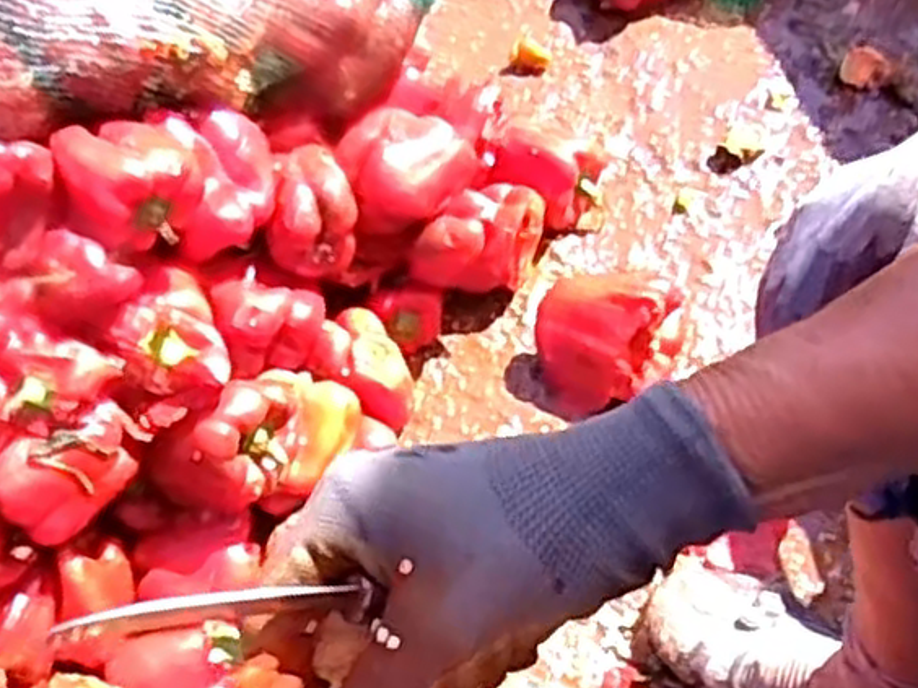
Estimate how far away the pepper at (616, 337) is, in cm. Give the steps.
Edges: (534, 346), (680, 346)
Actual size ~ 11.2 cm
Size in the image = 680 - 534 = 146 px
Focal length ~ 1110 px
Depth = focal length * actual size / size in the image = 1110 * 11.2 / 146 = 85.2 cm
